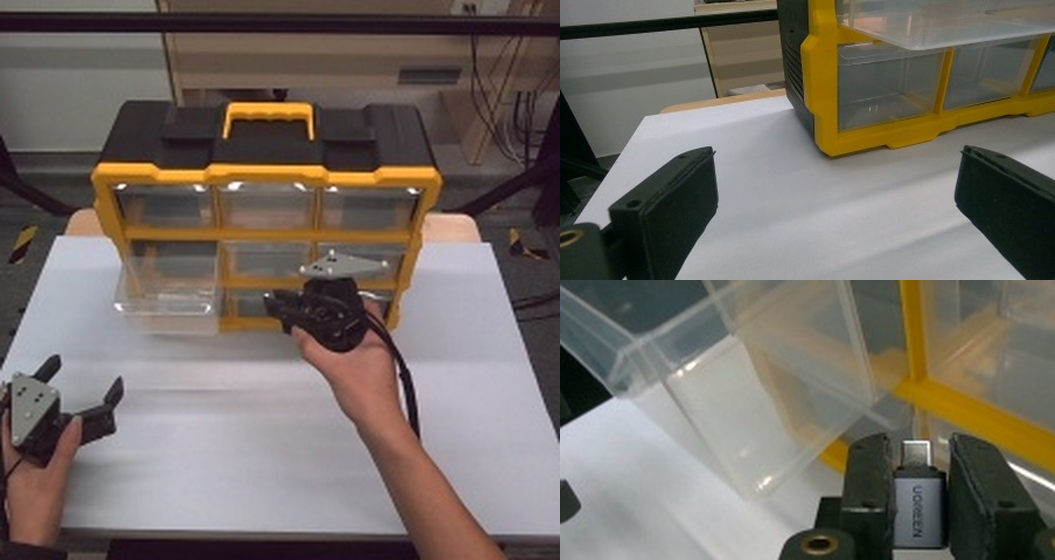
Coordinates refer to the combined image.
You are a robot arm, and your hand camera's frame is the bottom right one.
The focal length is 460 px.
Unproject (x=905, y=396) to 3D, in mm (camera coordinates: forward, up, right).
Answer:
(209, 11, 46)

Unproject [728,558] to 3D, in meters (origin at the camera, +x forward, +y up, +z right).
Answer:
(0.304, -0.091, -0.051)

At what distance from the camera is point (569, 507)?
10.39 inches

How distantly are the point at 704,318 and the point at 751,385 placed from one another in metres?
0.029

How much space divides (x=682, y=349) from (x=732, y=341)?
0.015 m

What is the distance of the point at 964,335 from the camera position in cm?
16.8

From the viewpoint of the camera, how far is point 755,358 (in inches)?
5.88

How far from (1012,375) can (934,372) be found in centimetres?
3.9

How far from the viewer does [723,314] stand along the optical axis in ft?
0.442

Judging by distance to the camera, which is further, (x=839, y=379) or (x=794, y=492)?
(x=794, y=492)

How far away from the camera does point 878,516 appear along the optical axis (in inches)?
2.86

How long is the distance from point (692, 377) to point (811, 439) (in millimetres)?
60

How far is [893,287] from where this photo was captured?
6.90 inches

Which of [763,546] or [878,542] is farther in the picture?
[763,546]

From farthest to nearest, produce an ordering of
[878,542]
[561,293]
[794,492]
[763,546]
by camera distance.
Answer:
1. [794,492]
2. [763,546]
3. [561,293]
4. [878,542]

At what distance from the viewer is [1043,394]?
153 millimetres

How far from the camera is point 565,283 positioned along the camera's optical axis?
21.4 centimetres
